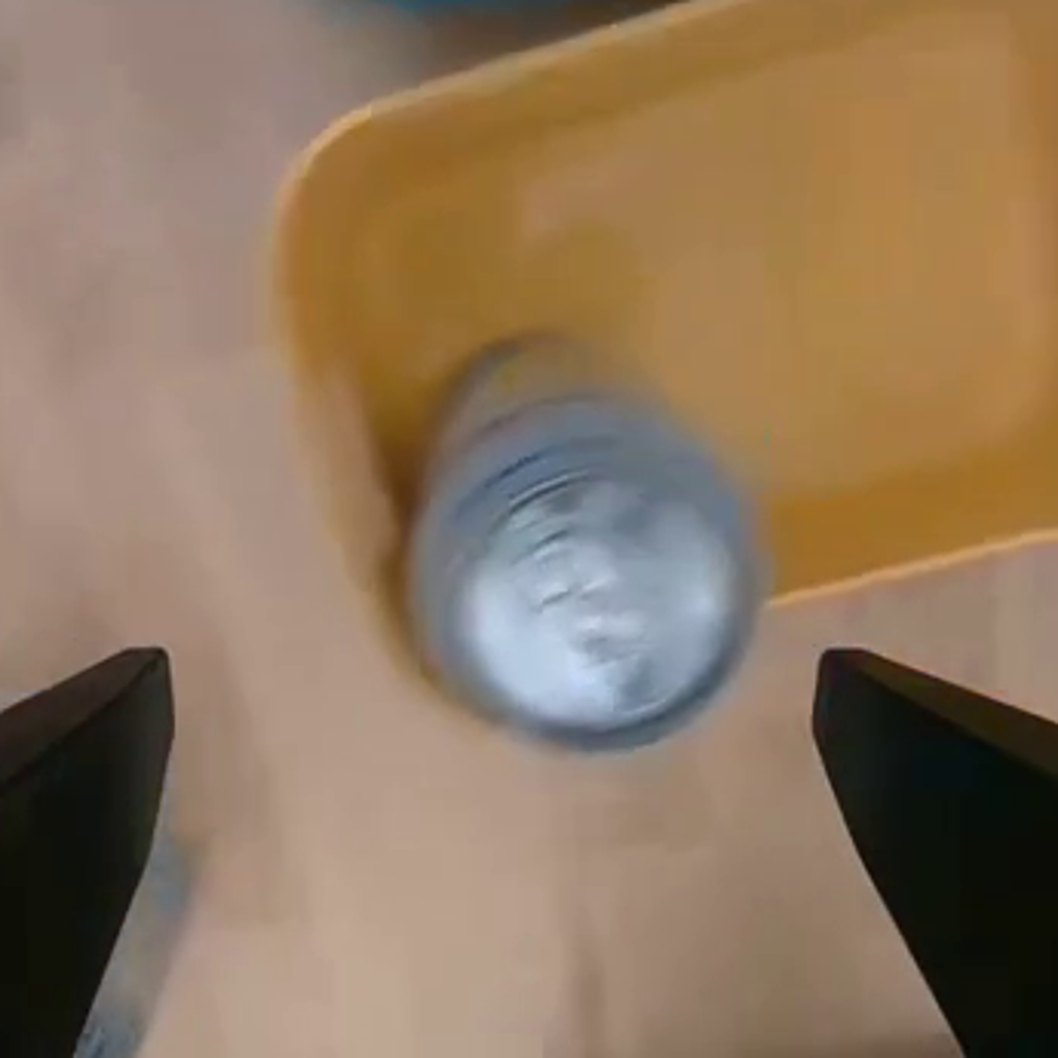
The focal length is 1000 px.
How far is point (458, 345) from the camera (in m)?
0.28
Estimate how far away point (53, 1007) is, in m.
0.08
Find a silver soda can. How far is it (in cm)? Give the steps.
Position in the image: (581, 568)
Endpoints: (524, 730), (642, 395)
Span in the image = √((642 - 524)² + (730 - 395)²) = 355 px
True span ≈ 6.3 cm
Distance = focal length × true span / span in the image = 1000 × 6.3 / 355 = 17.7 cm
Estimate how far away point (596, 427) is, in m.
0.17
